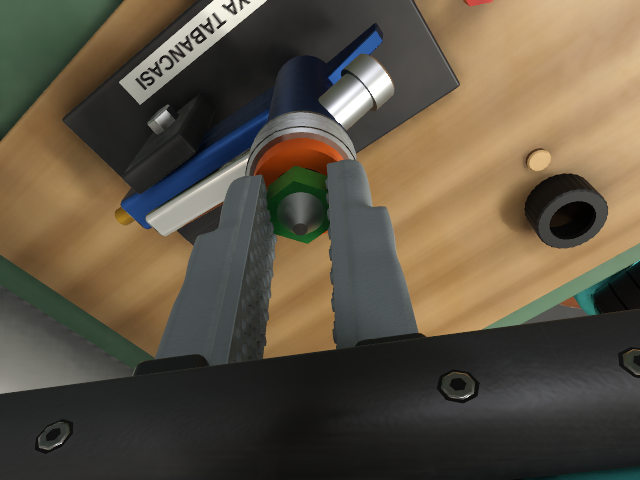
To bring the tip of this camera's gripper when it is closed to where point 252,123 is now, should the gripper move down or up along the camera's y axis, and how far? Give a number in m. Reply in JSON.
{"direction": "up", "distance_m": 0.038}

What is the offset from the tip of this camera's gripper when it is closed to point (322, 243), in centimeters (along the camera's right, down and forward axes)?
(0.8, 1.6, 20.5)

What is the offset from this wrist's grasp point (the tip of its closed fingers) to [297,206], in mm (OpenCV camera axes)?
(0, 4, -12)

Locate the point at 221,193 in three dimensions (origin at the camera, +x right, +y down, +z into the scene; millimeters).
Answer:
(-42, -20, 214)

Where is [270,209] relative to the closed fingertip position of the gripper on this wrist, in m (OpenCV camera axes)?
(-0.009, 0.004, -0.007)

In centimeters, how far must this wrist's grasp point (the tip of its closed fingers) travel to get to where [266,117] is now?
7.7

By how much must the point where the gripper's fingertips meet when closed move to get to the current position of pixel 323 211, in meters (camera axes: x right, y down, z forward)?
(0.007, 0.005, -0.007)

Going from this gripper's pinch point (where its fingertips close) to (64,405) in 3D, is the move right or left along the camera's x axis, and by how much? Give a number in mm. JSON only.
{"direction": "left", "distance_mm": 28}

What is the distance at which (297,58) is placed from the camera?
236 mm

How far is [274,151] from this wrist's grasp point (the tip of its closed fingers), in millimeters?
16

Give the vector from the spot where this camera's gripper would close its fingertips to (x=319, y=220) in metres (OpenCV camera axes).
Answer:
(0.006, 0.007, -0.008)

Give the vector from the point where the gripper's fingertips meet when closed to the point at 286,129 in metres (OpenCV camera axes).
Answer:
(-0.004, -0.021, 0.001)

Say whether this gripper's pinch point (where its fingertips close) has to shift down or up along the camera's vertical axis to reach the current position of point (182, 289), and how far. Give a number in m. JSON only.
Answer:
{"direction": "down", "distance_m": 0.024}

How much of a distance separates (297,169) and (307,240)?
21 millimetres

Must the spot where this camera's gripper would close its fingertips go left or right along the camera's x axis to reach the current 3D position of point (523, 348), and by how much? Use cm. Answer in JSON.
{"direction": "right", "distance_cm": 3.1}

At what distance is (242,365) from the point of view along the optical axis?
0.067 m

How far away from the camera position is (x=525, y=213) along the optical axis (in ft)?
1.128

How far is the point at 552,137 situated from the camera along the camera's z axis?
0.314 m

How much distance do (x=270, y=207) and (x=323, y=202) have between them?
15mm

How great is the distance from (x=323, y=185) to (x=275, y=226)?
0.019 m
